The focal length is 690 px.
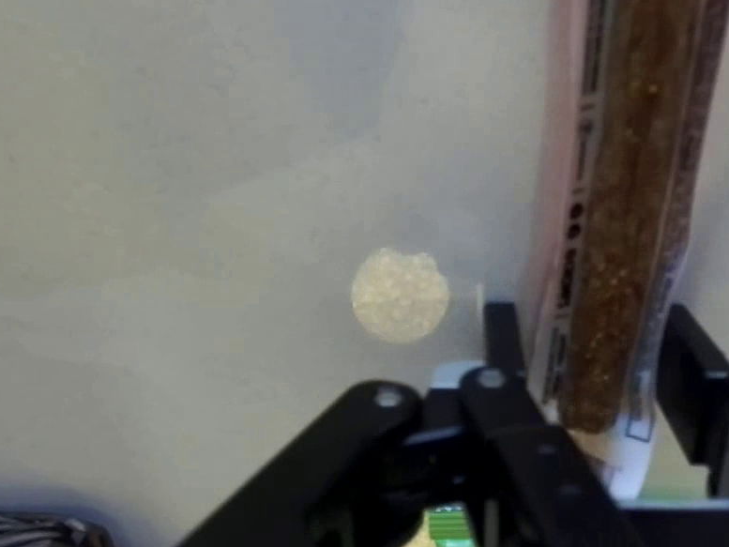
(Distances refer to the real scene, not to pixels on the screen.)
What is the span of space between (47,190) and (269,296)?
5.2 centimetres

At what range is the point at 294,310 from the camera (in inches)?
6.72

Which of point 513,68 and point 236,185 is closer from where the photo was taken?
point 513,68

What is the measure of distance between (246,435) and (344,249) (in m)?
0.066

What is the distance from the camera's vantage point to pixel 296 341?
0.176 m

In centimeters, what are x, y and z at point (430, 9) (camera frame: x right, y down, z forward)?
(1.3, -5.0, 13.1)

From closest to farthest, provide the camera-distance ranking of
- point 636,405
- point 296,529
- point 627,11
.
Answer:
point 296,529 < point 627,11 < point 636,405

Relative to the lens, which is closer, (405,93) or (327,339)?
(405,93)

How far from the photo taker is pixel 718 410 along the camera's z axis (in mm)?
125

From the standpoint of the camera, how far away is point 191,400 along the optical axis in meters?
0.189

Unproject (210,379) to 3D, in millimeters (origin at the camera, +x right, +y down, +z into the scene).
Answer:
(-39, 28, 185)

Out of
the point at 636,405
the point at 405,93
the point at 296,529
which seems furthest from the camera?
the point at 636,405

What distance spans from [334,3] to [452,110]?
0.030m

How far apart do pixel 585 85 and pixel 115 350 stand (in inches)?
5.12

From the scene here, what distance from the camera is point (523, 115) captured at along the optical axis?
139mm

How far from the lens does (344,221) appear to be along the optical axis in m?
0.157

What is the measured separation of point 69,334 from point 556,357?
121 mm

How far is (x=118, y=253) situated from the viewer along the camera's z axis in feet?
0.551

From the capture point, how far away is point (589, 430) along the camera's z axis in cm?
16.7

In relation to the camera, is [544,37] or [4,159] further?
[4,159]

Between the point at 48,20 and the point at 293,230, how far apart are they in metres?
0.061

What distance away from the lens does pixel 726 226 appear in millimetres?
146

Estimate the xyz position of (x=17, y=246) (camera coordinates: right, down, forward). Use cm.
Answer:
(-7.8, -0.6, 17.0)
